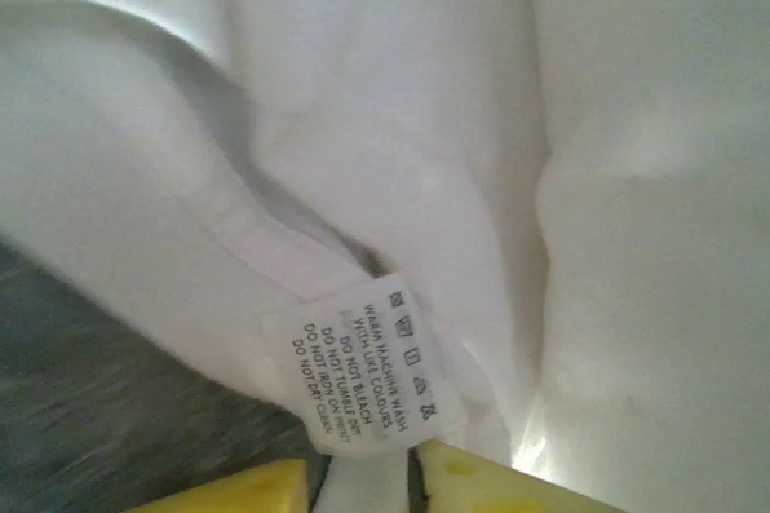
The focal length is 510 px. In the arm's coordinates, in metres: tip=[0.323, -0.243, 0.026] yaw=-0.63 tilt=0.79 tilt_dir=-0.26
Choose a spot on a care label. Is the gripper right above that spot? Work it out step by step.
Care label: pixel (363, 363)
Spot straight below the gripper: (343, 460)
Gap right in the image: about 0.004 m
Gap up in the image: about 0.019 m
Image right, in the arm's axes = (cos(yaw), sin(yaw)) = (cos(-0.63), sin(-0.63)) = (0.808, -0.589)
Image up, in the arm's axes = (-sin(yaw), cos(yaw)) = (0.589, 0.808)
Move = gap right * image right + gap up * image up = 0.004 * (0.808, -0.589) + 0.019 * (0.589, 0.808) = (0.014, 0.013) m
New position = tip + move = (0.323, -0.243) + (0.014, 0.013) = (0.337, -0.230) m
Length of the move = sqrt(0.014^2 + 0.013^2) = 0.019 m
Lined up (within 0.02 m)? 0.019 < 0.02, so yes
